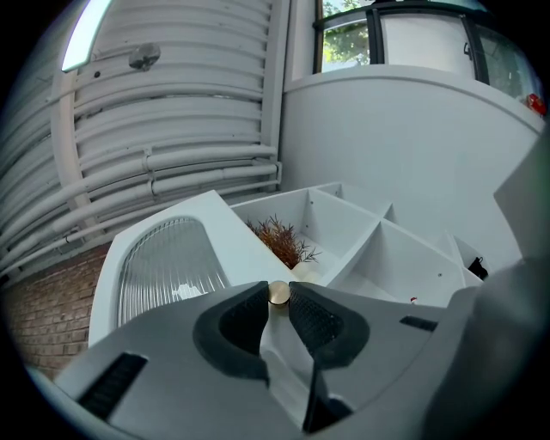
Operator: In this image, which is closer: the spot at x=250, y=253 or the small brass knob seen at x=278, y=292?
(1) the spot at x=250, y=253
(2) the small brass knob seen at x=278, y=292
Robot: (2) the small brass knob seen at x=278, y=292
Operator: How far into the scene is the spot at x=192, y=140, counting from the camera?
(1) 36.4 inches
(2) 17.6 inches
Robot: (1) 36.4 inches
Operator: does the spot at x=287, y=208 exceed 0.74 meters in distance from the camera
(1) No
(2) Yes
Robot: (1) No
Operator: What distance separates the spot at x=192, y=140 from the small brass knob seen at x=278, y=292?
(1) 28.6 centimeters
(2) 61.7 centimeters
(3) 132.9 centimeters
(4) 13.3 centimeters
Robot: (3) 132.9 centimeters
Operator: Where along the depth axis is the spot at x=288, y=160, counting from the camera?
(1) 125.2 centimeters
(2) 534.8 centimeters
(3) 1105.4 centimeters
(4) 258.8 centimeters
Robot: (1) 125.2 centimeters
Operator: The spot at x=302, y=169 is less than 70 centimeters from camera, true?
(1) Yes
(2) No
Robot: (2) No
